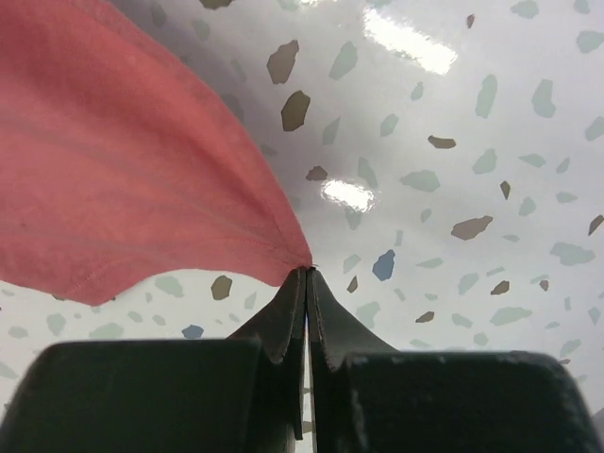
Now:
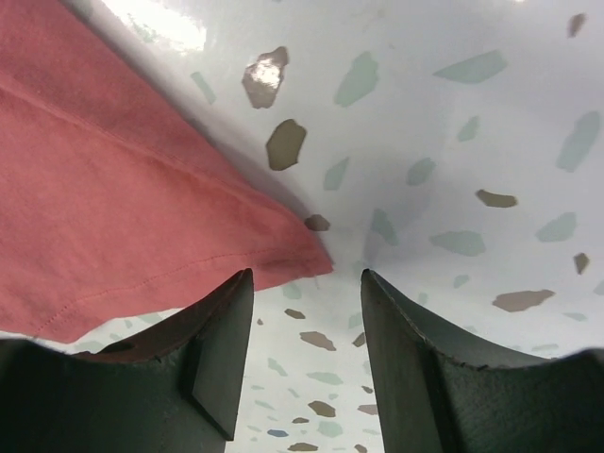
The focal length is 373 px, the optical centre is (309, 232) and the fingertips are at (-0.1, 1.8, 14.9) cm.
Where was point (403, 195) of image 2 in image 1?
[378, 145]
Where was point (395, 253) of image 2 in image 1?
[377, 195]
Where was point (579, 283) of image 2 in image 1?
[508, 207]
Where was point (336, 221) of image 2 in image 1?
[331, 170]
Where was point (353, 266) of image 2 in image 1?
[346, 211]
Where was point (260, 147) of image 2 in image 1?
[277, 113]
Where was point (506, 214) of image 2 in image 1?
[449, 154]
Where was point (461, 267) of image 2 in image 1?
[425, 202]
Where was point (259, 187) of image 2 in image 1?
[275, 146]
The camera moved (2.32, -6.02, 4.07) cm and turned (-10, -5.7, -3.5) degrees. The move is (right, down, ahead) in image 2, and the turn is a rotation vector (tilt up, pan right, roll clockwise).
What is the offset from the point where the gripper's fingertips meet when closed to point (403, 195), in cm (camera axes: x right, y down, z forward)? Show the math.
Same point in image 1: (378, 145)
Lens distortion: small
Corrected for the turn = (378, 145) rotated by (10, 5.7, 3.5) degrees = (430, 75)
Shift in y = 75 − 195 = -120 px
Pixels from centre = 75 − 232 = -157 px
Depth = (focal length × move down − pixels from centre × move ahead) / shift = (373 × (-6.02) − (-157) × 4.07) / (-120) = (-2245.46 − (-638.99)) / (-120) = -1606.47 / (-120) = 13.4 cm
Right of the camera = (x − centre x) × depth / focal length = (403 − 309) × 13.4 / 373 = 3.4 cm
Down from the camera = (y − centre y) × depth / focal length = (195 − 232) × 13.4 / 373 = -1.3 cm
Offset = (right, down, depth) − fingertips = (3.4, -1.3, 13.4) − (-0.1, 1.8, 14.9) = (3.5, -3.1, -1.5) cm
Is that point where the fingertips would close? no
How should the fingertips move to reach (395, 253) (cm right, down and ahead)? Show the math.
Same point in image 1: (377, 195)
Lens distortion: small
Corrected for the turn = (377, 195) rotated by (10, 5.7, 3.5) degrees = (424, 131)
Shift in y = 131 − 253 = -122 px
Pixels from centre = 131 − 232 = -101 px
Depth = (focal length × move down − pixels from centre × move ahead) / shift = (373 × (-6.02) − (-101) × 4.07) / (-122) = (-2245.46 − (-411.07)) / (-122) = -1834.39 / (-122) = 15.0 cm
Right of the camera = (x − centre x) × depth / focal length = (395 − 309) × 15.0 / 373 = 3.5 cm
Down from the camera = (y − centre y) × depth / focal length = (253 − 232) × 15.0 / 373 = 0.8 cm
Offset = (right, down, depth) − fingertips = (3.5, 0.8, 15.0) − (-0.1, 1.8, 14.9) = (3.6, -1.0, 0.1) cm
Is that point where the fingertips would close? maybe
